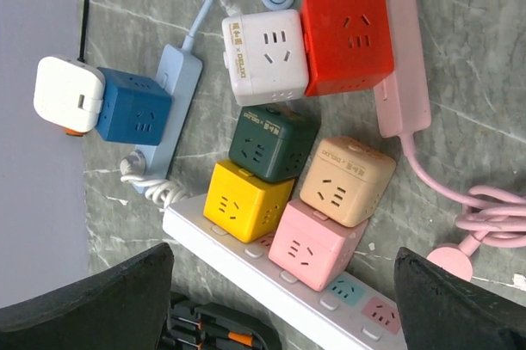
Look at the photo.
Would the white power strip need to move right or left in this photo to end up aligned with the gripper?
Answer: Left
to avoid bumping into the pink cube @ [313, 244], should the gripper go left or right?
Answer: Left
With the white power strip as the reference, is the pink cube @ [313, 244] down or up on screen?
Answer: Up
